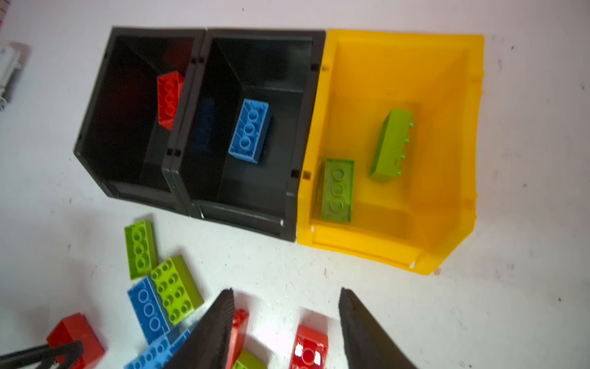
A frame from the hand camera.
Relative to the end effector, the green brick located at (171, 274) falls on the left.
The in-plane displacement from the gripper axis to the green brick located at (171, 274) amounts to 5.0 inches to the left and 4.3 inches down.
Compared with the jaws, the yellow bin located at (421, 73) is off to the right.
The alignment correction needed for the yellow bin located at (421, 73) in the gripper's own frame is 5.1 inches to the right and 3.4 inches up.
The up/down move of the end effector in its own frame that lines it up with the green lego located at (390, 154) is 0.8 inches up.
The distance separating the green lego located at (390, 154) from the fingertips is 6.5 inches.
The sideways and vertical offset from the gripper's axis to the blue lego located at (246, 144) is 1.6 inches to the left and 0.6 inches up.
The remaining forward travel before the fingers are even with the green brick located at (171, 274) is 4.3 inches.
